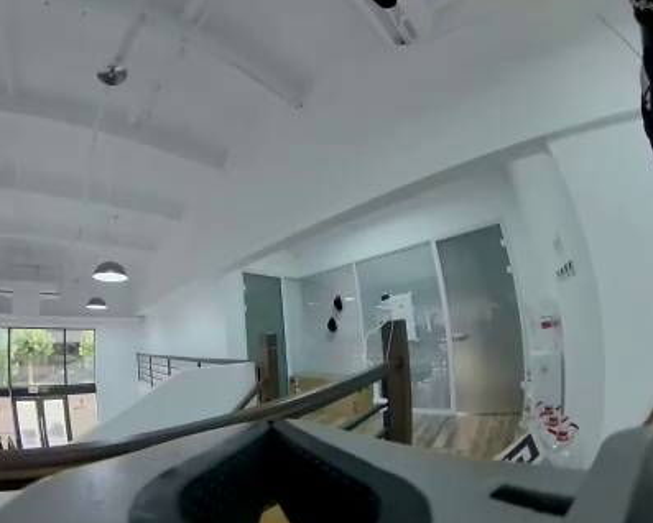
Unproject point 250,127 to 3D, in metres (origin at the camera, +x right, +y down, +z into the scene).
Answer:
(-0.908, -1.786, 3.026)

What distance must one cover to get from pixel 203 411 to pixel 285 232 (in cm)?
192.1

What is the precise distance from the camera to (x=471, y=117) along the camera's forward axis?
63.82 inches

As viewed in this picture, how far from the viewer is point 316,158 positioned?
240.5 centimetres

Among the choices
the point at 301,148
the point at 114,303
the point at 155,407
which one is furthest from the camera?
the point at 114,303

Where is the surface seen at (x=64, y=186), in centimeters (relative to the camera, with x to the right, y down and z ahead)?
(-401.3, -141.9, 260.4)

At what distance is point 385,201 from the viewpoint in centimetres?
205.1

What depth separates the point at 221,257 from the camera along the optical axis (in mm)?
3164

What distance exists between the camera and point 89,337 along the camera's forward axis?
493.2 cm

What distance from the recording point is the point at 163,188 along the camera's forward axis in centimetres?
363.2

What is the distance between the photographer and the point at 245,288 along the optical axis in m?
4.06

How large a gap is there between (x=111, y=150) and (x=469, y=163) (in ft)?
13.34

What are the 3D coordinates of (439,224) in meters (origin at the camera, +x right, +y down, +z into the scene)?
(1.679, -0.564, 3.713)

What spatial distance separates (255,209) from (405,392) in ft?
7.90

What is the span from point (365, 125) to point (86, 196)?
13.581 ft

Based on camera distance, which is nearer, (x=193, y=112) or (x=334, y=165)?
(x=334, y=165)

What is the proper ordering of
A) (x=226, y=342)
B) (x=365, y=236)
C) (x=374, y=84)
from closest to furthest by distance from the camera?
(x=374, y=84)
(x=226, y=342)
(x=365, y=236)

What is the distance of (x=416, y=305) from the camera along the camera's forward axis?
377.0 centimetres

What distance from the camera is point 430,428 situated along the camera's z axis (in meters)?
2.74

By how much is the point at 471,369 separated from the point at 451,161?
9.290 feet

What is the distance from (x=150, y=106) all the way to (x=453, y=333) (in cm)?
486.1

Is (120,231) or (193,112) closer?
(193,112)

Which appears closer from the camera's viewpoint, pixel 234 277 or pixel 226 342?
pixel 226 342
